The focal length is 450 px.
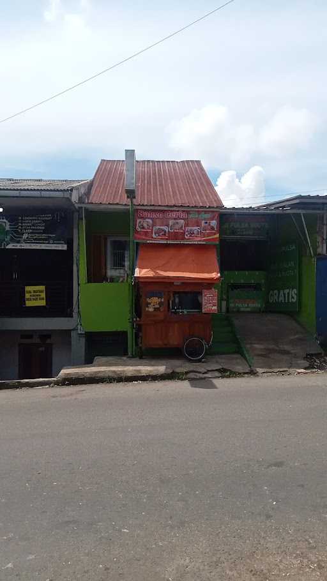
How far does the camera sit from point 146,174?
14469mm

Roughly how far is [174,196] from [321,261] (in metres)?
4.26

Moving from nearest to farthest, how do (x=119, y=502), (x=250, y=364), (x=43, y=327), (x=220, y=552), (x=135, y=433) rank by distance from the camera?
1. (x=220, y=552)
2. (x=119, y=502)
3. (x=135, y=433)
4. (x=250, y=364)
5. (x=43, y=327)

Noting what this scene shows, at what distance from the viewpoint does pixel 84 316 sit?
37.1 ft

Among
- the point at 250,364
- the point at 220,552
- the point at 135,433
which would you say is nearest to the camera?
the point at 220,552

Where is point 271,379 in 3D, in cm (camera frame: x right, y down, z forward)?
(207, 170, 861)

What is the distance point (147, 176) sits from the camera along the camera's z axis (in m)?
14.3

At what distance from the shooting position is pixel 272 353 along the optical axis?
10117 millimetres

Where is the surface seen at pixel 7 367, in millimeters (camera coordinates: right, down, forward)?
(-4387, 2162, 12656)

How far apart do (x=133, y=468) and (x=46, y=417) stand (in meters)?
2.36

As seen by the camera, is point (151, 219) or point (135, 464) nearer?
point (135, 464)

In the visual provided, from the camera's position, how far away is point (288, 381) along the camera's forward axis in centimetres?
836

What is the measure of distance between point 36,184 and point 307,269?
8145 millimetres

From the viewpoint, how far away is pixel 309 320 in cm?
1167

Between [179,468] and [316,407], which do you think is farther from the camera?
[316,407]

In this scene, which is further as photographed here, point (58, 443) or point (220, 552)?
point (58, 443)

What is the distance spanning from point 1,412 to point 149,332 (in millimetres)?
3964

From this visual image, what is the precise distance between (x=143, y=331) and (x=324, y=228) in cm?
531

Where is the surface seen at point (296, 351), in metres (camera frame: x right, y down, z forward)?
(3.01, 1.38, 10.22)

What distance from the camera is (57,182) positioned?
1419 cm

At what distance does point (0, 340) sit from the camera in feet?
41.4

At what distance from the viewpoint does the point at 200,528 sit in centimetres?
336

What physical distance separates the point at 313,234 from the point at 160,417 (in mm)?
7331
